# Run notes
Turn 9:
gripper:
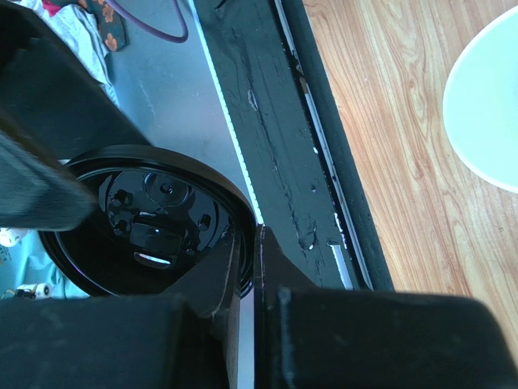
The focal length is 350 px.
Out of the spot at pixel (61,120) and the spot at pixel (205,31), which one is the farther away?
spot at pixel (205,31)
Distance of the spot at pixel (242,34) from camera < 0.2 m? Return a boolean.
false
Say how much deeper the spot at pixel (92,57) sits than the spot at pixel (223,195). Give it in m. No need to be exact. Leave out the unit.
0.58
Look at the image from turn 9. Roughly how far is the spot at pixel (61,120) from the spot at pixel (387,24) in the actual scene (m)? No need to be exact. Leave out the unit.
0.26
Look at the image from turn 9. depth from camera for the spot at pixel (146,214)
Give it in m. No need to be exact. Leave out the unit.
0.14
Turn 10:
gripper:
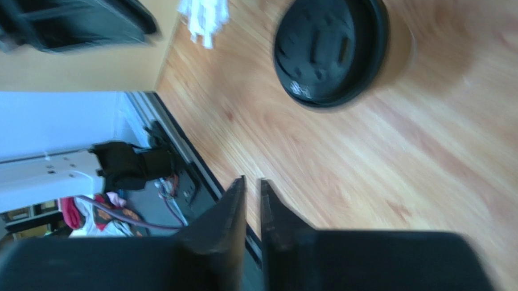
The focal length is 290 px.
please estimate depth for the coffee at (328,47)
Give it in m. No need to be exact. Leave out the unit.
0.19
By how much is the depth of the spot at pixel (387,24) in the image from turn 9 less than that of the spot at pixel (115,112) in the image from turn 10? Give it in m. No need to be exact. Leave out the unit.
0.51
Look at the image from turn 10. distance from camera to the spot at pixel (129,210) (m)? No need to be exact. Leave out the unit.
0.83
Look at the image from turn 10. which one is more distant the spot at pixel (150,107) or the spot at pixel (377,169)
spot at pixel (150,107)
